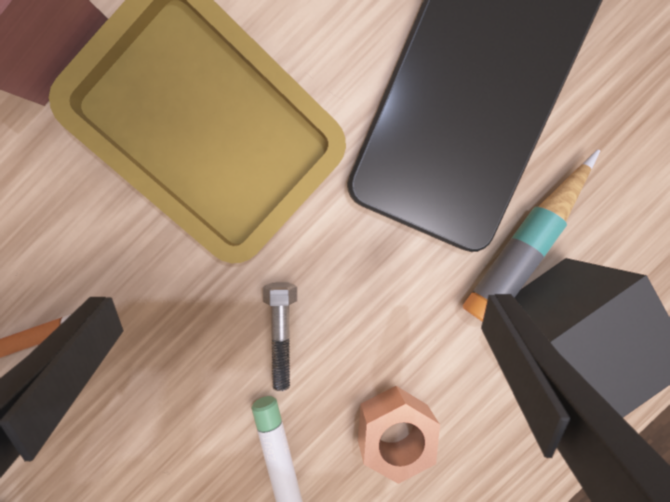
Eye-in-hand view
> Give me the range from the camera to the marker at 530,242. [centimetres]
Its depth is about 16.5 centimetres.
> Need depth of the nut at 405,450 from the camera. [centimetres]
Roughly 17.9 centimetres from the viewpoint.
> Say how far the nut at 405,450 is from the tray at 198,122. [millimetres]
About 169 millimetres.
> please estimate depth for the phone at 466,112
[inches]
Its depth is about 6.3 inches.
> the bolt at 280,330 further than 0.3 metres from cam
No.
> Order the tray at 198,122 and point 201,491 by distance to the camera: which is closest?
That would be the tray at 198,122.
